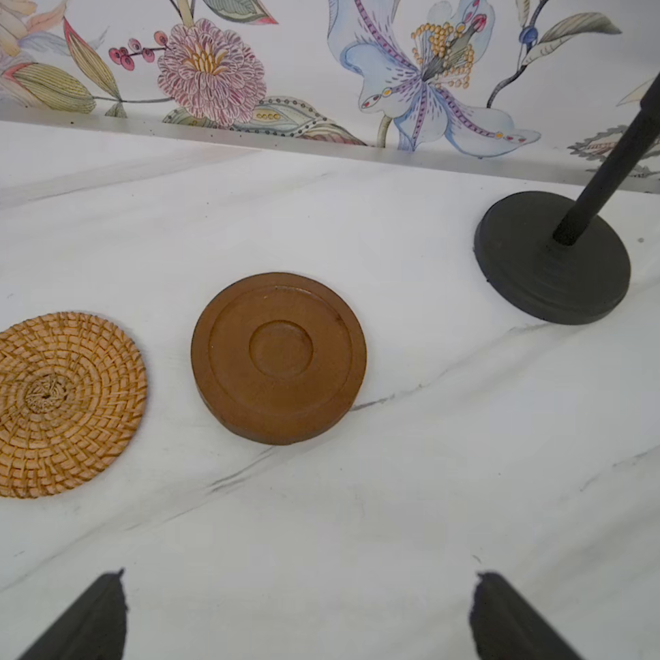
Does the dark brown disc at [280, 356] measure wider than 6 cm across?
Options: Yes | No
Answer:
Yes
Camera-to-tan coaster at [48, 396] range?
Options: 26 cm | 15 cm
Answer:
26 cm
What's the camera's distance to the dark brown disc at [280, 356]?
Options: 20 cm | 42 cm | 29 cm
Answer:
29 cm
